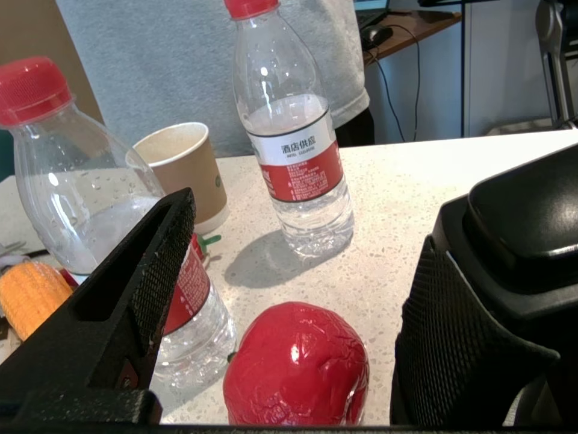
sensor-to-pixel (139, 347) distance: 3.0 inches
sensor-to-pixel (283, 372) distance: 7.2 inches
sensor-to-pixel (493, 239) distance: 2.6 inches
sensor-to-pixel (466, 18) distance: 51.7 inches
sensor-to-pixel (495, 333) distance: 2.5 inches
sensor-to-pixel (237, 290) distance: 13.0 inches
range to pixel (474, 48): 54.1 inches
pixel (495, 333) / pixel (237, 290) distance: 11.1 inches
